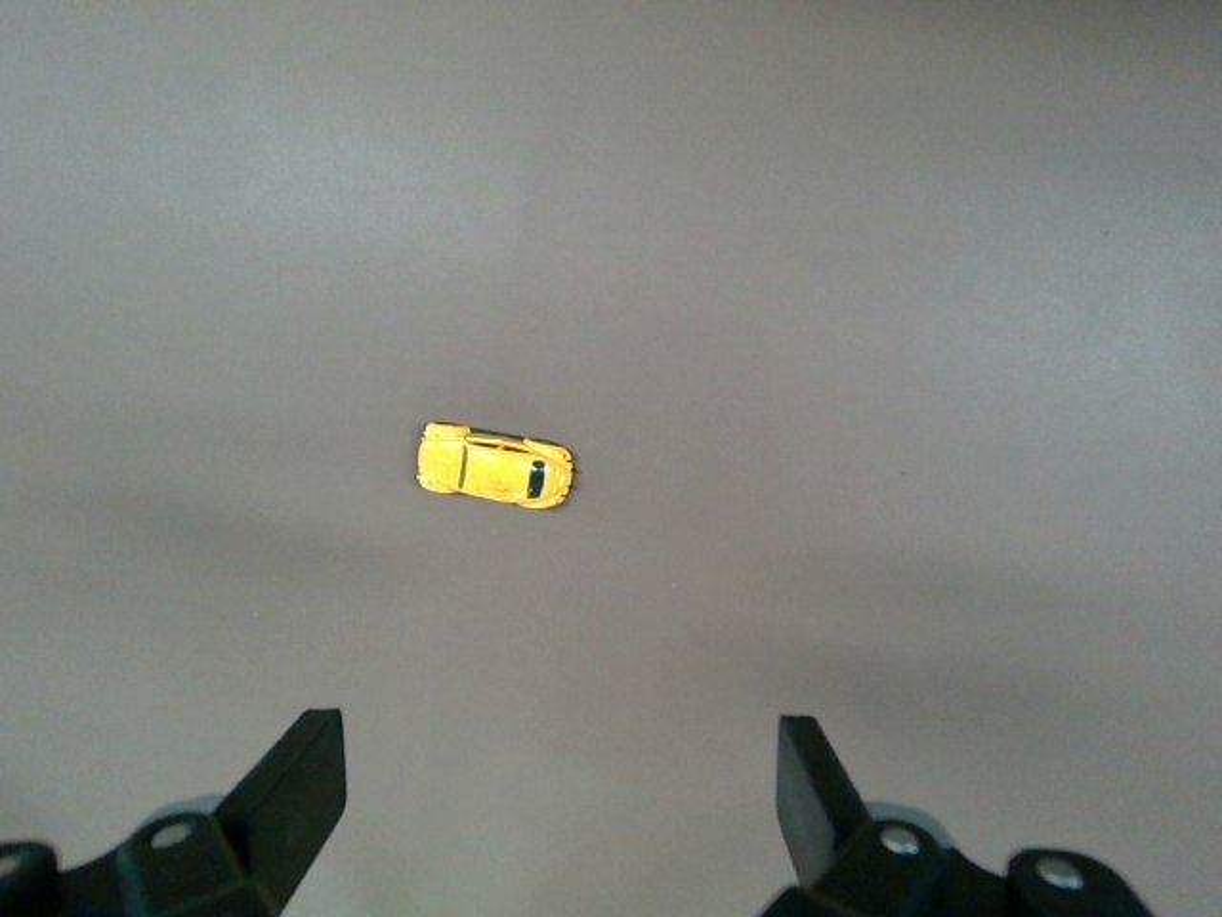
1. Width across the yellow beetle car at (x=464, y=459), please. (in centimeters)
Maybe 4.3cm.
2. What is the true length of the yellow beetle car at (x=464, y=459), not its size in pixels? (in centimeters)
Somewhere around 10.4cm.
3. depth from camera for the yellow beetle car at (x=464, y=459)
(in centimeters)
About 49.1cm from the camera.
